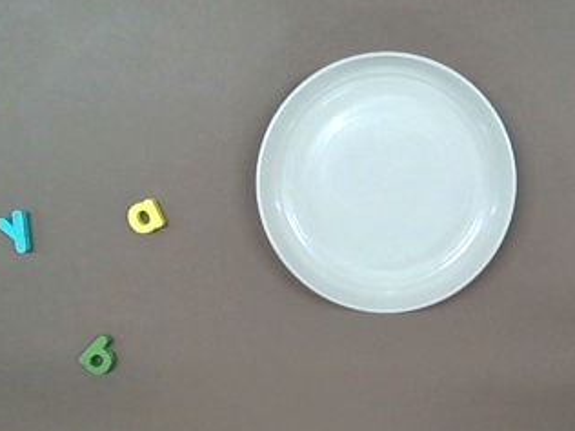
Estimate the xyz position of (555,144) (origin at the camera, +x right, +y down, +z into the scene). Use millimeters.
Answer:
(211, -56, 538)

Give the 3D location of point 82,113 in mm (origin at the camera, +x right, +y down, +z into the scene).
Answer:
(-159, -79, 590)

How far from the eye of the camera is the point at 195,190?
1.915 ft

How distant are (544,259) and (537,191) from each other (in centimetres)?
5.5

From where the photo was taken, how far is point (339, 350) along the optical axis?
0.58 meters

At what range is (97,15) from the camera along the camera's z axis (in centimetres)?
58.0

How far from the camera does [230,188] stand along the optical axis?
1.901 feet

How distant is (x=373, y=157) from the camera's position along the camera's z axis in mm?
556

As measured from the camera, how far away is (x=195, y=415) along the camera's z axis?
1.991 ft

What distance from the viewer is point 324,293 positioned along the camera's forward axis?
555mm

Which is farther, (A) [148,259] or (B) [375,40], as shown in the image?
(A) [148,259]

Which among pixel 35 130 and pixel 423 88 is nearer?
pixel 423 88

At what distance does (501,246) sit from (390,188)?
101 millimetres

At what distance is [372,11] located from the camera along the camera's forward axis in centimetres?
54.9

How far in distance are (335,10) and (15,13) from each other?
0.25 m

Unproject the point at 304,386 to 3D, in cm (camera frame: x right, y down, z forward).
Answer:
(1.5, 14.5, 58.9)

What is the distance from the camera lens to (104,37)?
1.905ft

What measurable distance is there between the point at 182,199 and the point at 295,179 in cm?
9.4

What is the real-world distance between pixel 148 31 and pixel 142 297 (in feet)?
0.69

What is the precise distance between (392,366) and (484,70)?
0.25 m
